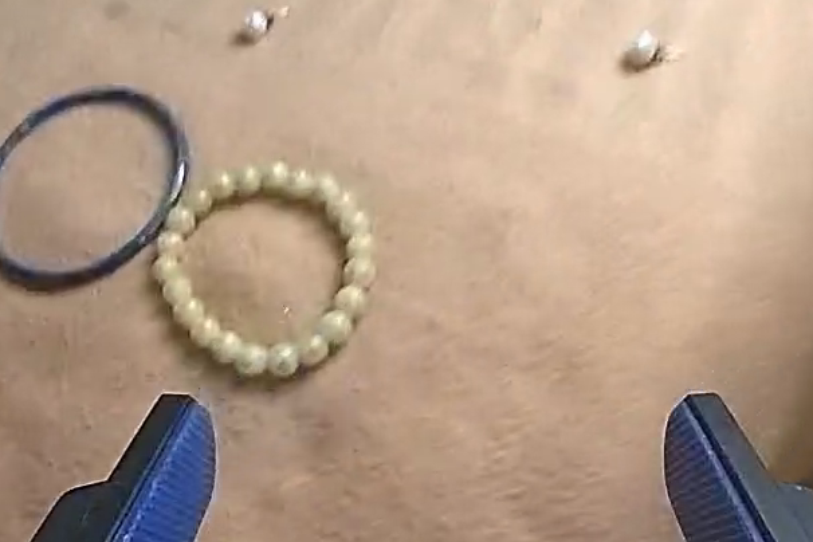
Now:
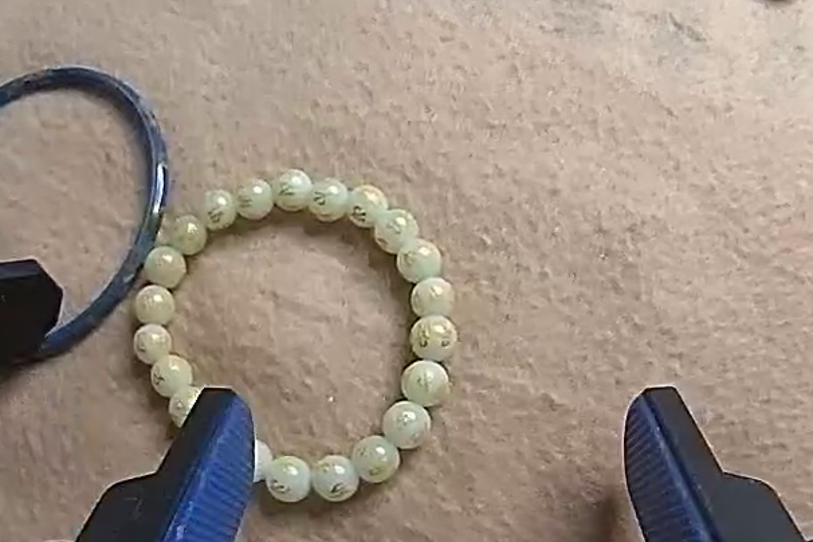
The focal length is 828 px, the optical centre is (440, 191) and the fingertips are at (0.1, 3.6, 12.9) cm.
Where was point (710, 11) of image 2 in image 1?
[582, 76]
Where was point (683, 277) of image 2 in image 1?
[536, 246]
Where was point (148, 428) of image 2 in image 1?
[156, 324]
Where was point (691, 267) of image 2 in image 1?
[543, 240]
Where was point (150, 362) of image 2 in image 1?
[163, 282]
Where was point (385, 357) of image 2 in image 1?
[325, 286]
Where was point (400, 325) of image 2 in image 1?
[338, 265]
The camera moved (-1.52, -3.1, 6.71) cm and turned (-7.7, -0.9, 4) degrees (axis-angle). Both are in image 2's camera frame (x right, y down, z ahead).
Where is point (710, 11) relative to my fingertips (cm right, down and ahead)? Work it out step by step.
Match in image 1: (582, 76)
Lens distortion: too large to triangulate
Depth by eye ≈ 16.7 cm
Right of the camera ≈ 5.8 cm
Down from the camera ≈ -3.9 cm
From the fingertips = (right, down, depth) - fingertips = (5.8, -3.9, 16.7) - (0.1, 3.6, 12.9) = (5.7, -7.5, 3.8) cm
Is that point where the fingertips would close? no
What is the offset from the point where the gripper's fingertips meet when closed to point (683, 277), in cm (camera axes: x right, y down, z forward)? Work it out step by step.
Match in image 1: (536, 246)
Lens distortion: small
Corrected for the turn = (536, 246) rotated by (7.7, 0.9, -4) degrees = (549, 127)
Disparity in y = 127 - 277 = -150 px
Pixels from centre = 127 - 191 = -64 px
Depth = (focal length * move down - pixels from centre * move ahead) / disparity = (828 * (-3.1) - (-64) * 6.71) / (-150) = (-2566.8 - (-429.44)) / (-150) = -2137.36 / (-150) = 14.2 cm
Right of the camera ≈ 4.4 cm
Down from the camera ≈ 1.5 cm
From the fingertips = (right, down, depth) - fingertips = (4.4, 1.5, 14.2) - (0.1, 3.6, 12.9) = (4.3, -2.1, 1.3) cm
Is that point where the fingertips would close? no
